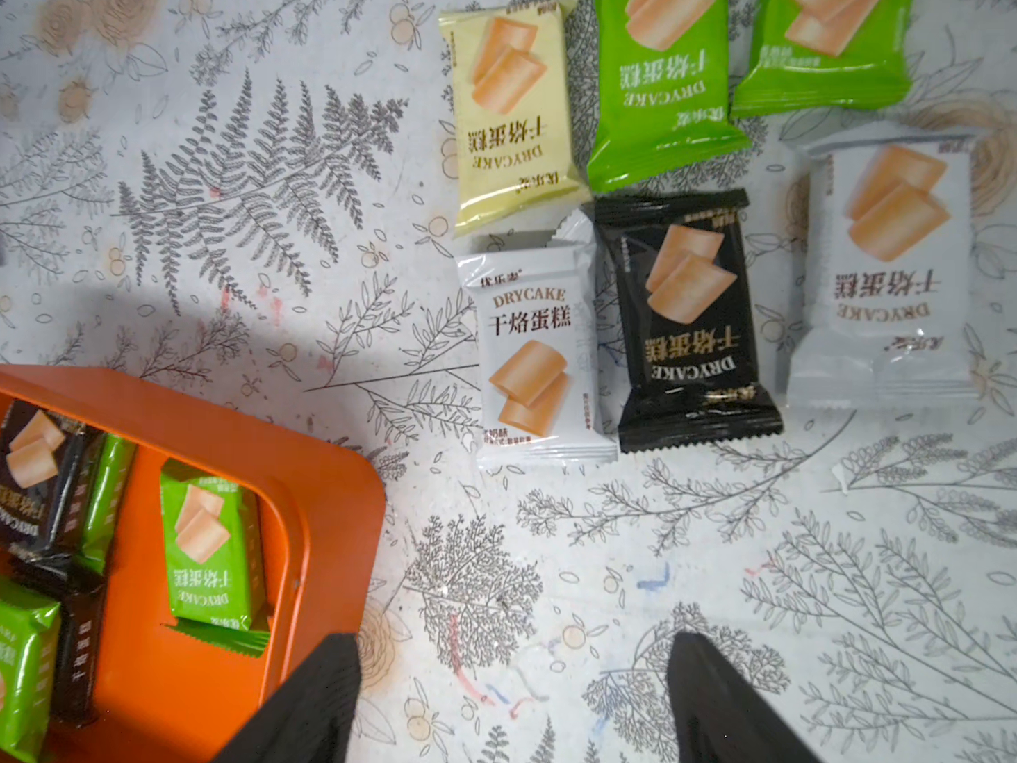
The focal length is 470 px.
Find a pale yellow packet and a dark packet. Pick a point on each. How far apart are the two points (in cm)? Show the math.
Pale yellow packet: at (508, 43), depth ≈ 17.5 cm
Dark packet: at (674, 240), depth ≈ 16.4 cm
Offset across the image ≈ 9.3 cm
Depth offset = 17.5 - 16.4 = 1.1 cm
Total distance = √(offset across the image² + depth offset²) = √(9.3² + 1.1²) = 9.4 cm
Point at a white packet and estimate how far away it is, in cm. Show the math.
Location: (883, 350)
Edge pixels: (881, 407), (887, 121)
Span in the image = √((887 - 881)² + (407 - 121)²) = 286 px
True span ≈ 9.2 cm
Depth = focal length · true span / span in the image = 470 · 9.2 / 286 = 15.1 cm
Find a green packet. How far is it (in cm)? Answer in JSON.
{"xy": [832, 23], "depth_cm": 15.3}
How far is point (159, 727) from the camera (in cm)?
23.4
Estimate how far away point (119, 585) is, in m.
0.237
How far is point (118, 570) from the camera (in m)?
0.237
